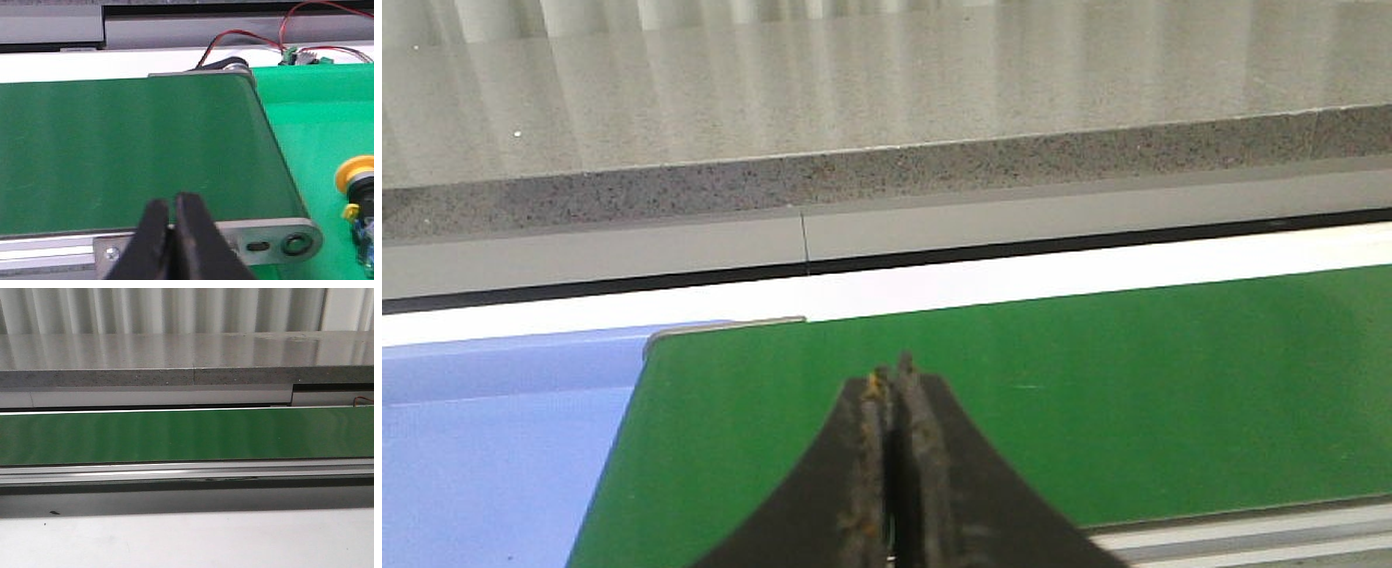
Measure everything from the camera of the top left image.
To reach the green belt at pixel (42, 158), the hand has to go left.
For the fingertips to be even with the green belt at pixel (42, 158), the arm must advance 18cm.
